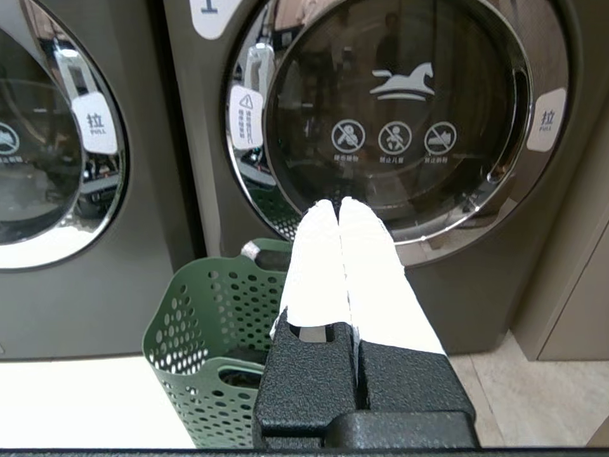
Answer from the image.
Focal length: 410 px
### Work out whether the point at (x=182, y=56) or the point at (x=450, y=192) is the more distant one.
the point at (x=450, y=192)

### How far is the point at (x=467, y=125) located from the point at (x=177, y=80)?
about 0.459 m

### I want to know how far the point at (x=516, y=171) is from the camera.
about 0.692 m

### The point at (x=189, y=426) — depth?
about 0.690 m

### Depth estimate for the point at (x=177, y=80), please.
about 0.637 m

